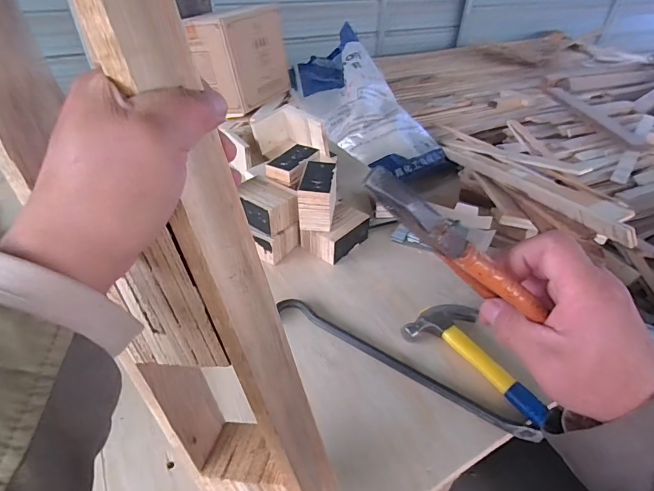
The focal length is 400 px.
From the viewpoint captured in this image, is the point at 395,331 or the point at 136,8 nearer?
the point at 136,8

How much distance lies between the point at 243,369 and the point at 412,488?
0.334m

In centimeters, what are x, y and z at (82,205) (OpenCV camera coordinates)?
(-10.6, -1.7, 17.4)

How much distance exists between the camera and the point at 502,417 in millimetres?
558

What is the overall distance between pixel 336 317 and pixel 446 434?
24.9 cm

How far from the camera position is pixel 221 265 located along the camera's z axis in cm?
25.4

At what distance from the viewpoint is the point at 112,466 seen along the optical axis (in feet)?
1.720

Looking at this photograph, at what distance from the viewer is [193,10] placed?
5.920 ft

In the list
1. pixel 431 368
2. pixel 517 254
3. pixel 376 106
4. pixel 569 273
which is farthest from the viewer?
pixel 376 106

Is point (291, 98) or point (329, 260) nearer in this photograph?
point (329, 260)

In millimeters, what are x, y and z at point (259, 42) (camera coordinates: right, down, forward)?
(-274, -820, 1616)

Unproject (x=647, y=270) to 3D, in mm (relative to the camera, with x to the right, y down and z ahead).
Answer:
(1007, 78, 1258)

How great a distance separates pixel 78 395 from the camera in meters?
0.172

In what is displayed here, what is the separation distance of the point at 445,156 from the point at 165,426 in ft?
5.040

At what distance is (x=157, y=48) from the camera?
0.676 feet

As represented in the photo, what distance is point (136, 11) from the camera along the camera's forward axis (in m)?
0.193

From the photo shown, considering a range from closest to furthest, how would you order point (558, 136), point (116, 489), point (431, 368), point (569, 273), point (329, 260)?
point (569, 273)
point (116, 489)
point (431, 368)
point (329, 260)
point (558, 136)

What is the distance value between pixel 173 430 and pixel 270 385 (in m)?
0.123

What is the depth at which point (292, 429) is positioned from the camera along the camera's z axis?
352mm

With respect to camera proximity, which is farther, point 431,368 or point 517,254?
point 431,368

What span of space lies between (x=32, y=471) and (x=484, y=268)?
24.2 cm

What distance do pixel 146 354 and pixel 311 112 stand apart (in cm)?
157.1

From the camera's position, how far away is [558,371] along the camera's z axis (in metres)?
0.247
